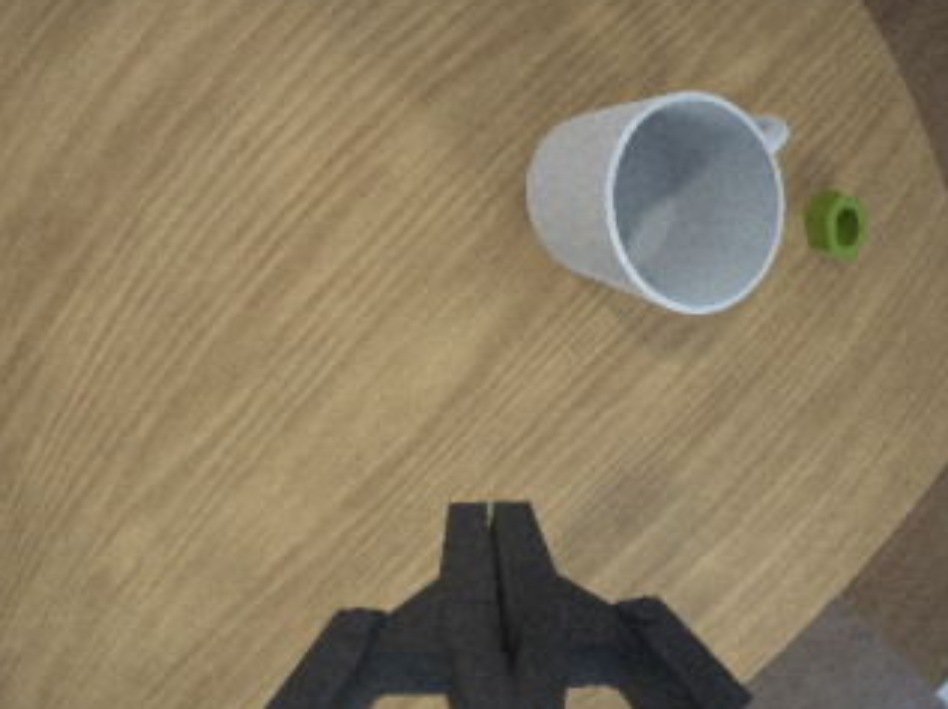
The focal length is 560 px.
Sideways adjustment for the nut? Answer in centimetres. Count right as positive.
25.2

Determine whether the mug is within 50 centimetres of the end-effector fingertips. True or false?
True

Is my end effector aligned on the surface at <240, 172> inside 4.8 centimetres? True or false?
False

With respect to the gripper, is the surface at <73, 477> located on the left or on the right?
left

